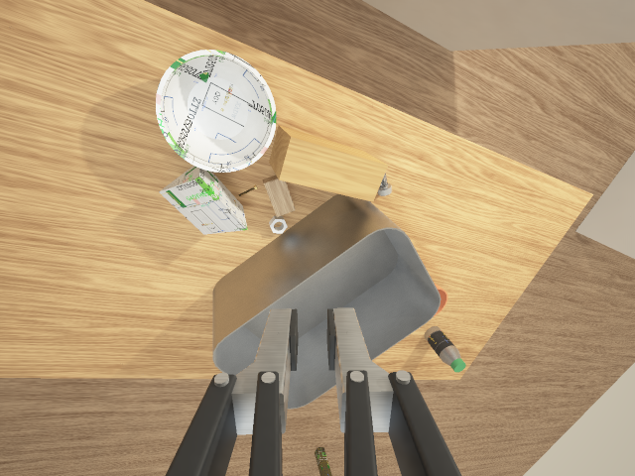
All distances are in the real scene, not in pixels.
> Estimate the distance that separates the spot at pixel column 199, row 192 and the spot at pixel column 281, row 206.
Roughly 13 cm.
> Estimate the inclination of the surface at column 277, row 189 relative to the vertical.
Roughly 90 degrees.
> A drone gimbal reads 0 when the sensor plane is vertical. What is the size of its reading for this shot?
Roughly 57 degrees.
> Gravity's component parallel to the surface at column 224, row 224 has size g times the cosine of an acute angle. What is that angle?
Roughly 42 degrees.
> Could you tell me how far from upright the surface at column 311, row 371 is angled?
Roughly 0 degrees.
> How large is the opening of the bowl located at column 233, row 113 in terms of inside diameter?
Roughly 13 cm.
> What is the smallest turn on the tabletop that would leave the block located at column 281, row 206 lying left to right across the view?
Roughly 74 degrees.
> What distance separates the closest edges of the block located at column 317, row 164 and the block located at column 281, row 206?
Roughly 1 cm.
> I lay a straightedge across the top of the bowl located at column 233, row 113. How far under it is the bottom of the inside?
Roughly 6 cm.
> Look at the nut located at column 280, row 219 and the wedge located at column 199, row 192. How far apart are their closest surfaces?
Roughly 5 cm.
